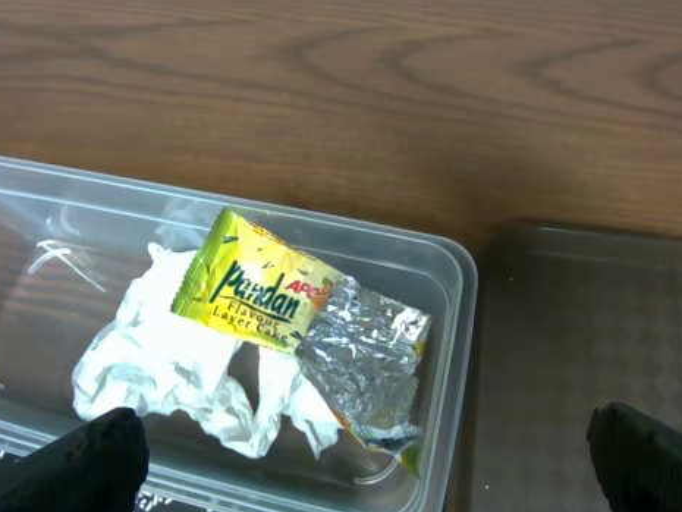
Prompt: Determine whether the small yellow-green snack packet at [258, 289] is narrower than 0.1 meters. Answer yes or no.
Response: Yes.

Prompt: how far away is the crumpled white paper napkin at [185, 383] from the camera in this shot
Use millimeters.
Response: Approx. 252 millimeters.

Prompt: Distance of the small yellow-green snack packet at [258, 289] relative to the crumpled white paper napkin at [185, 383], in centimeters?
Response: Approx. 6.6 centimeters.

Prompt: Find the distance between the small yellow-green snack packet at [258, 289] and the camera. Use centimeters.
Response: Approx. 24.2 centimeters.

